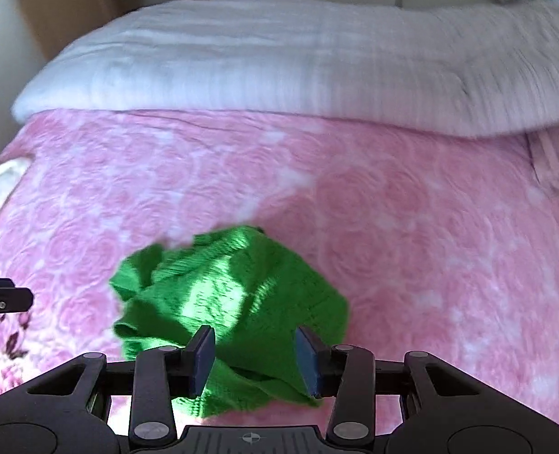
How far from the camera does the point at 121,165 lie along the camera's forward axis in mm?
747

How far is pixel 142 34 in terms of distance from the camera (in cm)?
89.0

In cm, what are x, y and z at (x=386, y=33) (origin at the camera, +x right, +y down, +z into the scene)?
(31.1, -54.0, 80.3)

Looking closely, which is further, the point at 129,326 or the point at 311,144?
the point at 311,144

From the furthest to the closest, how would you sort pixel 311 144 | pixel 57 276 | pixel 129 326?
pixel 311 144
pixel 57 276
pixel 129 326

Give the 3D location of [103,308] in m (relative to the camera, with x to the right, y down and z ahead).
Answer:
(-0.311, 0.143, 0.532)

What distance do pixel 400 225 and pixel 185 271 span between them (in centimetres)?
38.4

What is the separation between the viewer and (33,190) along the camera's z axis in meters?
0.727

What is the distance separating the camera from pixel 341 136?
2.405ft

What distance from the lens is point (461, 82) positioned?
66.9 centimetres

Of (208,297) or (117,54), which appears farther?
(117,54)

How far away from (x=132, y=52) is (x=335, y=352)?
3.400 ft

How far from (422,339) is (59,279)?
0.676 m

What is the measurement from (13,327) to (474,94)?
111.3 cm

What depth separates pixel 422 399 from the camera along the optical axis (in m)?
0.065

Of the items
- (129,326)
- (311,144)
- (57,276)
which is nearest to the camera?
(129,326)

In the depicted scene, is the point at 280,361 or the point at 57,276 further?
the point at 57,276

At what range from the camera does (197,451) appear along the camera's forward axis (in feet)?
0.160

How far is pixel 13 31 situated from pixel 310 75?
1711mm

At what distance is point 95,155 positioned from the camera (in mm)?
779

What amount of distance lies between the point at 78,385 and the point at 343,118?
0.780 meters

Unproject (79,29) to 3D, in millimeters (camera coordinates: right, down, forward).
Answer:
(-1110, -1186, 1467)

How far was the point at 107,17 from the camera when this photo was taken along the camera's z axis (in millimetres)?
1578
